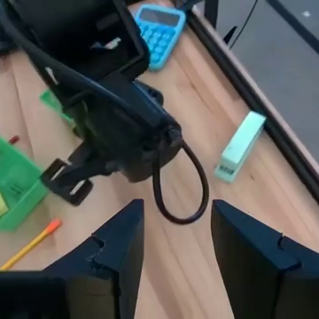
<question>Compared with the teal-and-white block at pixel [240, 146], is the spot at pixel [161, 153] closer to the camera? (yes/no)</question>
<answer>Yes</answer>
<question>Find the distance between the teal-and-white block at pixel [240, 146] and the spot at pixel [249, 255]. A rough figure will do.</question>
<answer>0.37m</answer>
<question>Do you think the spot at pixel [234, 278] or the spot at pixel [81, 134] is closer to the camera?</question>
<answer>The spot at pixel [234, 278]</answer>
<question>From the camera, how far is the spot at pixel [231, 66]? A rough figure will do.</question>
<answer>0.55m</answer>
<question>The spot at pixel [113, 120] vs the spot at pixel [256, 19]: is the first one farther from the camera? (yes/no)</question>
<answer>No</answer>
<question>Say how far the spot at pixel [161, 153] is from the spot at pixel [256, 19]. A rough figure will do.</question>
<answer>1.95m</answer>
<question>For this image, determine the depth of the spot at pixel [249, 255]. A rough figure will do.</question>
<answer>0.07m</answer>
<question>Distance of the spot at pixel [231, 66] relative to the spot at pixel [234, 278]? A rough figure will do.</question>
<answer>0.53m</answer>
